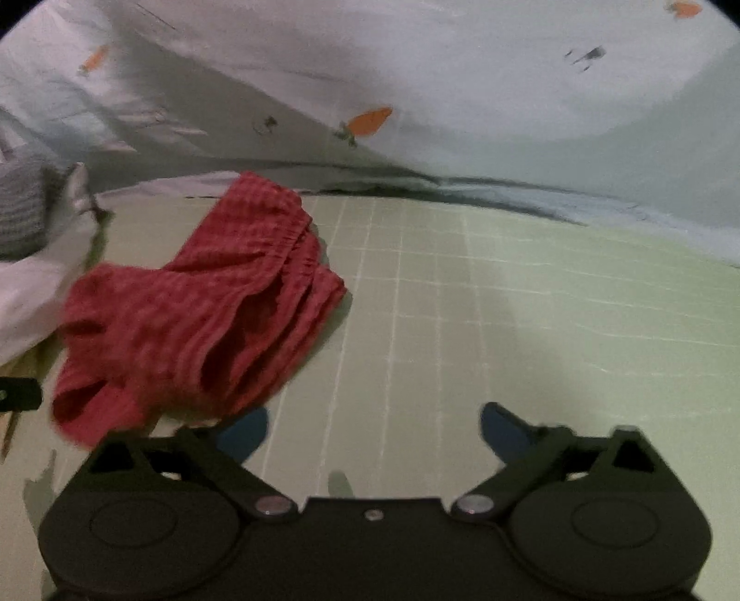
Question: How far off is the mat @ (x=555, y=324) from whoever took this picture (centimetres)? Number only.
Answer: 29.0

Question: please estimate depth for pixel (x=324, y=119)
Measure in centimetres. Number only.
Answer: 34.1

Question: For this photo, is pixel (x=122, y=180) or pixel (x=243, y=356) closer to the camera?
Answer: pixel (x=243, y=356)

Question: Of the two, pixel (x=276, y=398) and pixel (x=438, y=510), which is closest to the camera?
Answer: pixel (x=438, y=510)

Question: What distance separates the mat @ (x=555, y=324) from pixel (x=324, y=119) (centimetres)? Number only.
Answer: 32.8

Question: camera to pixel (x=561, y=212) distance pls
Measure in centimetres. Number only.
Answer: 41.3

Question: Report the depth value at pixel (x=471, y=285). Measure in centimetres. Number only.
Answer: 32.0

